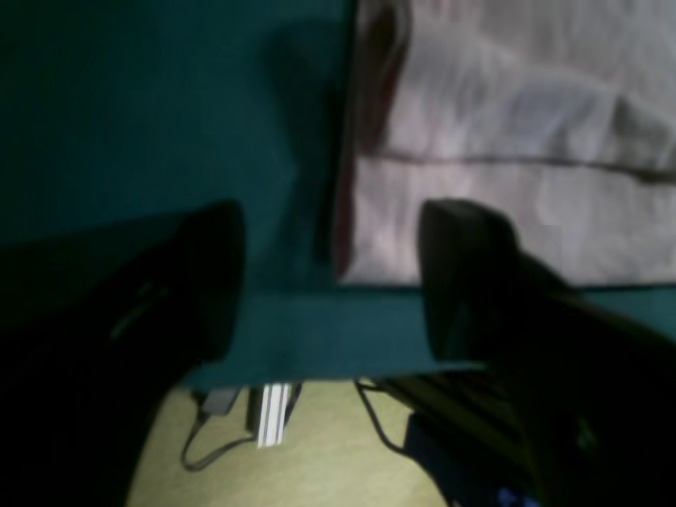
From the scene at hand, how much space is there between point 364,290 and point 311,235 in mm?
30

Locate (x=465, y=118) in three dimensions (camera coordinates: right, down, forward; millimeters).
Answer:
(46, -49, 139)

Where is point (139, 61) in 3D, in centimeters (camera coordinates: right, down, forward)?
(-5.1, -4.9, 9.8)

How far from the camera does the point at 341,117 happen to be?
127mm

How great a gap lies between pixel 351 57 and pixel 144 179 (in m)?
0.075

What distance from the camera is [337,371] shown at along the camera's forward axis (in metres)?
0.143

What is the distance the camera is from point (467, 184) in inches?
6.02

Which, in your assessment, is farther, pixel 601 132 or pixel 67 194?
pixel 601 132

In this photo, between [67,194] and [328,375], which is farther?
[328,375]

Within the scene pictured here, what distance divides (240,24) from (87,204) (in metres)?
0.064

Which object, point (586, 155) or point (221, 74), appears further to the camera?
point (586, 155)

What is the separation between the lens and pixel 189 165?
108 millimetres

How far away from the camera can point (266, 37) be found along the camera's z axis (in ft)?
0.367

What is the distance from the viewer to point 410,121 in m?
0.126

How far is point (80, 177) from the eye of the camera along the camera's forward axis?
96 mm

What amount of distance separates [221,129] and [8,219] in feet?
0.184

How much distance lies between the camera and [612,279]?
8.34 inches

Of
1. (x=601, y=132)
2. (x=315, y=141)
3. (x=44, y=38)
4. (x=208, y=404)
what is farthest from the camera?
(x=208, y=404)

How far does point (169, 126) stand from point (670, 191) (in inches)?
10.95

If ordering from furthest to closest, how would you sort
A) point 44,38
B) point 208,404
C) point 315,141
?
point 208,404 > point 315,141 > point 44,38

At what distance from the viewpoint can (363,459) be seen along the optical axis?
1052mm

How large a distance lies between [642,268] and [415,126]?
189 millimetres

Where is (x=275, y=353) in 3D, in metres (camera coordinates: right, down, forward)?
(-0.021, 0.034, 0.130)
